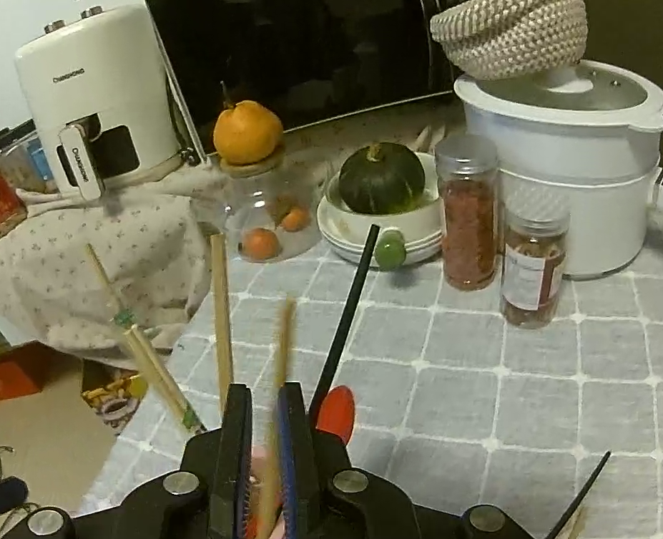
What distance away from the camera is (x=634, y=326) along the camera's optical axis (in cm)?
34.5

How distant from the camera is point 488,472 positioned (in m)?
0.282

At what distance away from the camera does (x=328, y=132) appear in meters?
0.596

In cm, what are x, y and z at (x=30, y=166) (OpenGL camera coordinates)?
(-52.7, 19.2, -63.5)

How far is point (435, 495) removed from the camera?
277mm

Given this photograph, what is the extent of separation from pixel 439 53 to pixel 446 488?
521 millimetres

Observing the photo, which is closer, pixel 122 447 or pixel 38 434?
pixel 122 447

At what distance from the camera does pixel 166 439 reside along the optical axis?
0.355 metres

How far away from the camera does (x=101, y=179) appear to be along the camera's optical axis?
0.599 meters

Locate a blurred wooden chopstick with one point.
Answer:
(282, 354)

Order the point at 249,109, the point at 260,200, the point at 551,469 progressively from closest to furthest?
the point at 551,469, the point at 249,109, the point at 260,200

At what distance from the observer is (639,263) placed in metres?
0.401

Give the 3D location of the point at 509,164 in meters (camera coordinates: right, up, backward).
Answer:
(0.163, 0.095, -0.370)

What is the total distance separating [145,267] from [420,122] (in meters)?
0.467

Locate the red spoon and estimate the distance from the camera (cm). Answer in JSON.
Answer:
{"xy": [340, 411], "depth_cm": 18.3}

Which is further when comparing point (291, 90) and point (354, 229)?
point (291, 90)

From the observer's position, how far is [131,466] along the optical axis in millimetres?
334

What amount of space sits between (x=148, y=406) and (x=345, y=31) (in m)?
0.499

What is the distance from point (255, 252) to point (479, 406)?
33.0 centimetres
